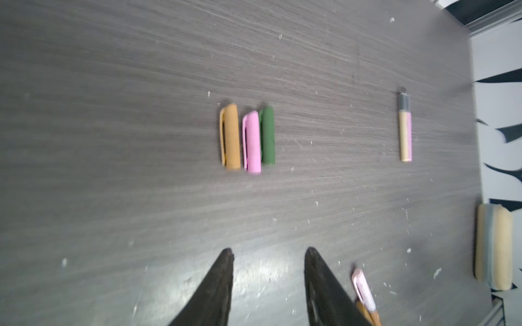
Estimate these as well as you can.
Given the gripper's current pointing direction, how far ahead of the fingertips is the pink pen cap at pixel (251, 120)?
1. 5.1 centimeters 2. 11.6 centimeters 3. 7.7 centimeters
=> 2
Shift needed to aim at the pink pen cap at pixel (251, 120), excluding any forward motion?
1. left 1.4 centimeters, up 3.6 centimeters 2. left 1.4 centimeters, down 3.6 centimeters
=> 1
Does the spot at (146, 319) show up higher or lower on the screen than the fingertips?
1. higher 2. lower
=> 2
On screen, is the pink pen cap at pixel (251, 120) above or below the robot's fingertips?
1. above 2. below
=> 1
